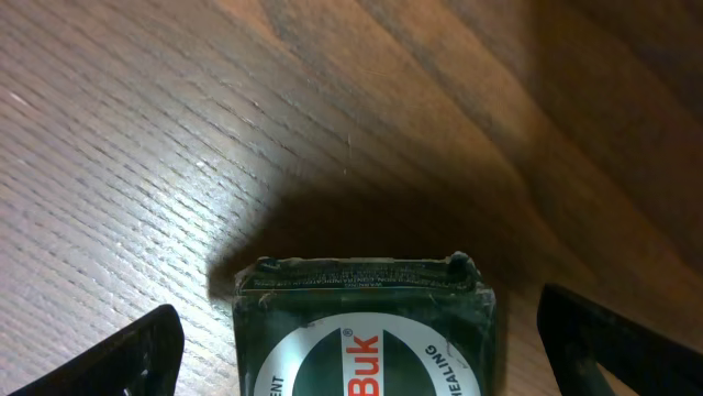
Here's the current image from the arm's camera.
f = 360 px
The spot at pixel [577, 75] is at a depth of 9.2cm.
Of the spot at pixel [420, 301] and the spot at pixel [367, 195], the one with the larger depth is the spot at pixel [367, 195].
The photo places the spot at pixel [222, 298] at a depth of 10.9cm.
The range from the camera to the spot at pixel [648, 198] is 9.8cm.
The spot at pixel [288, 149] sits 9.8cm from the camera.
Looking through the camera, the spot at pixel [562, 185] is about 9.8cm away.
